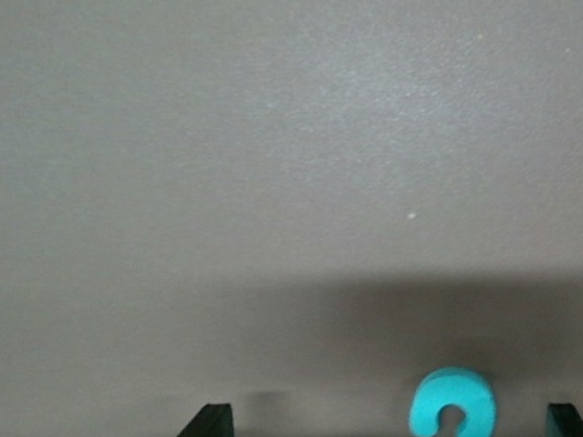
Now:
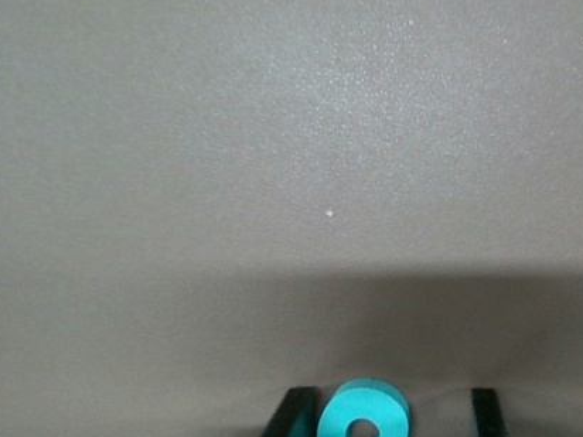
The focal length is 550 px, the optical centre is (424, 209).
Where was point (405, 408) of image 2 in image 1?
[490, 392]
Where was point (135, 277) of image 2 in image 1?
[233, 282]
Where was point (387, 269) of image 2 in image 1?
[466, 265]
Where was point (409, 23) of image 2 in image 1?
[478, 37]
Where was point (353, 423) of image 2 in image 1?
[442, 408]
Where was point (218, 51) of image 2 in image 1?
[303, 70]
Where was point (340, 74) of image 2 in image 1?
[416, 87]
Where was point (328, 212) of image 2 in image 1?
[410, 215]
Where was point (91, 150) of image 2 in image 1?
[189, 166]
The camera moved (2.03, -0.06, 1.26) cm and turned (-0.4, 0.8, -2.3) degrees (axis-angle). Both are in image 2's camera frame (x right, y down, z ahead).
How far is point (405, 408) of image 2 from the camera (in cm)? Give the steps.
Same point in image 1: (490, 392)
Lens distortion: small
Without the rotation = (490, 392) rotated by (0.4, -0.8, 2.3) degrees = (475, 390)
Disparity in x = 475 - 405 = 70 px
Pixels from centre = 475 - 424 = 51 px
Depth = (focal length * move right - pixels from centre * move ahead) / disparity = (550 * 2.03 - 51 * 1.26) / 70 = (1116.5 - 64.26) / 70 = 1052.24 / 70 = 15.0 cm
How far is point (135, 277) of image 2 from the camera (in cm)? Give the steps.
Same point in image 1: (233, 282)
Lens distortion: small
Without the rotation = (233, 282) rotated by (0.4, -0.8, 2.3) degrees = (222, 271)
Disparity in x = 222 - 135 = 87 px
Pixels from centre = 222 - 424 = -202 px
Depth = (focal length * move right - pixels from centre * move ahead) / disparity = (550 * 2.03 - (-202) * 1.26) / 87 = (1116.5 - (-254.52)) / 87 = 1371.02 / 87 = 15.8 cm
